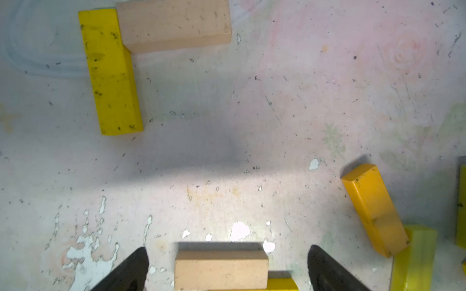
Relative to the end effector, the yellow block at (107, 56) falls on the left.
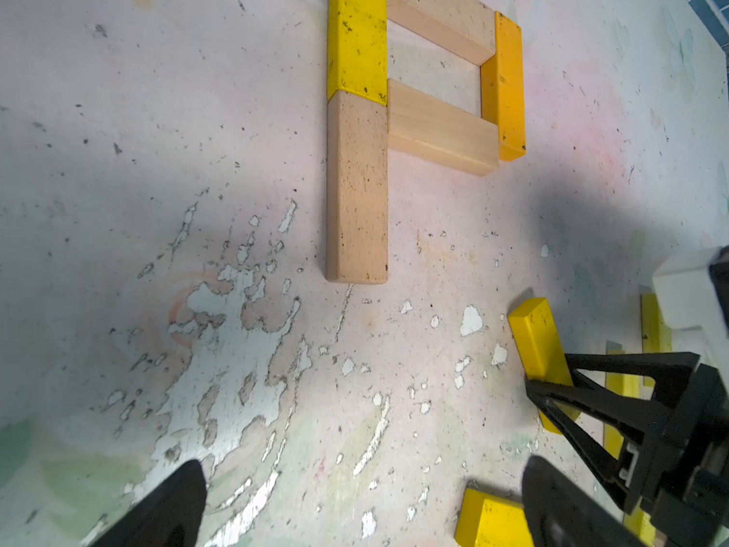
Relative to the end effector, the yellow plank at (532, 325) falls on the right.
